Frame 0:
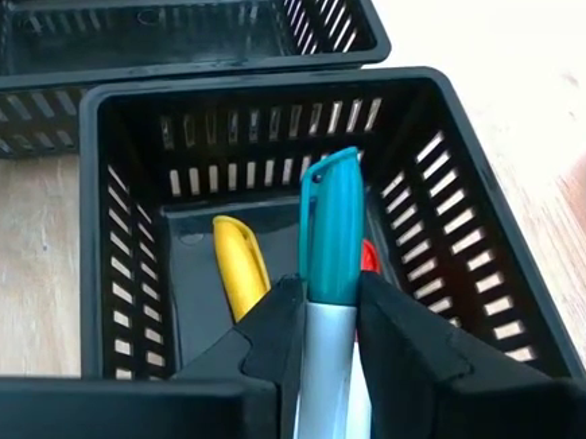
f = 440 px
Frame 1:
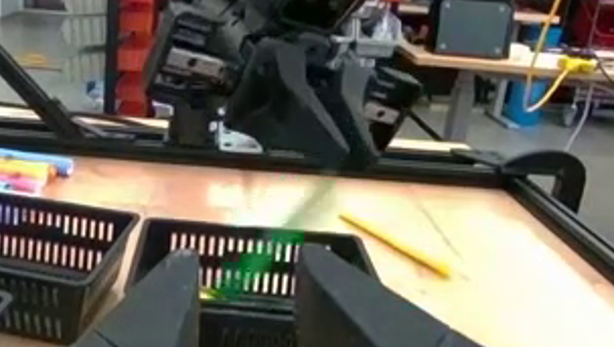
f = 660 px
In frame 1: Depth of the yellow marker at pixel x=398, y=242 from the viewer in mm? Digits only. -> 608
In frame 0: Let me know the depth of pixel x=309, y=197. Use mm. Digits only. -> 109
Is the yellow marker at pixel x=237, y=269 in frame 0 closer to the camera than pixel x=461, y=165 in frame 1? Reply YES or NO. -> YES
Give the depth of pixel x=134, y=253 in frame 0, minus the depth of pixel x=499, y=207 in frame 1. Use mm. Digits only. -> -617
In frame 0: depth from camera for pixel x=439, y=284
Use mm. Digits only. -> 144
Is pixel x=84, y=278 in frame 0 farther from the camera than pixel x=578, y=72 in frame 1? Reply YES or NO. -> NO
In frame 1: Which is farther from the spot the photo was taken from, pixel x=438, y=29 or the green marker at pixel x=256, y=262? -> pixel x=438, y=29
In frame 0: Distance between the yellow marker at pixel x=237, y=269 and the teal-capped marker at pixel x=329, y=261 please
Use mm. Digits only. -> 51
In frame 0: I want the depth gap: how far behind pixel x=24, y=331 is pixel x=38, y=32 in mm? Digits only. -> 49
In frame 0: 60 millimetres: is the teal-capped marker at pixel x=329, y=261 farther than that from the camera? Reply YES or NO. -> YES
